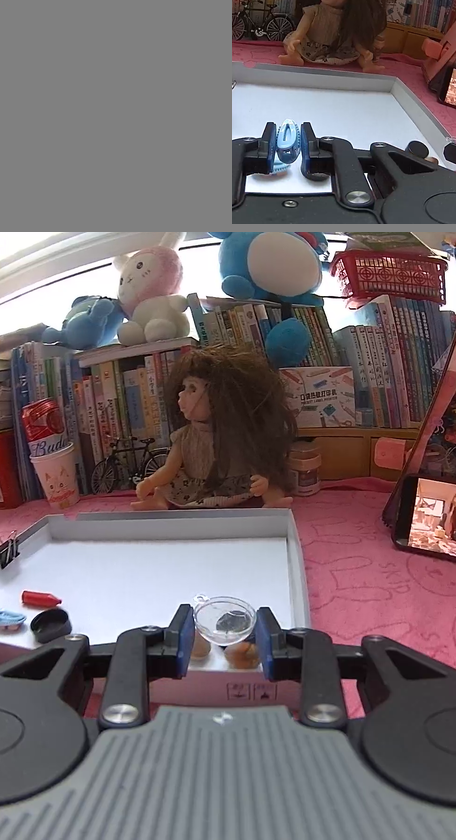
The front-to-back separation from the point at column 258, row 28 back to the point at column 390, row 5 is 3.1 inches.
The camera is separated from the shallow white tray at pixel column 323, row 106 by 13.9 inches.
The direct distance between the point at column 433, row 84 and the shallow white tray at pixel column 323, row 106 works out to 10.9 inches.
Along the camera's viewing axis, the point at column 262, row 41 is 19.1 inches out.
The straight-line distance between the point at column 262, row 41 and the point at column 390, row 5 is 13.4 inches.
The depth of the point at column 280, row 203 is 2.4 inches.
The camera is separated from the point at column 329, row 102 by 14.4 inches.
